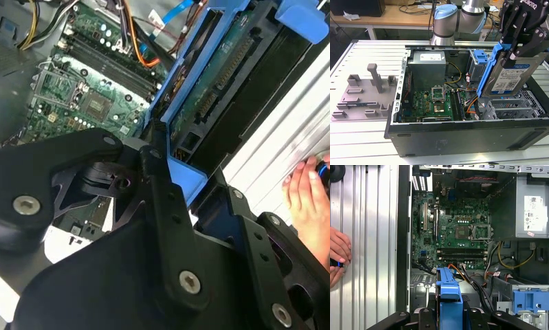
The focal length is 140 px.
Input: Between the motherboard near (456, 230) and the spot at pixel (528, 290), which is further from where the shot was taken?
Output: motherboard near (456, 230)
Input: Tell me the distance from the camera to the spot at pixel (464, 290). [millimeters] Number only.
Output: 459
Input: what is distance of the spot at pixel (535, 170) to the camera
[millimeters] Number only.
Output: 291
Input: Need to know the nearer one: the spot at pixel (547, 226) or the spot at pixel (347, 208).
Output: spot at pixel (547, 226)
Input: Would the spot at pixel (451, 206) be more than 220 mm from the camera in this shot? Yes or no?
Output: Yes.
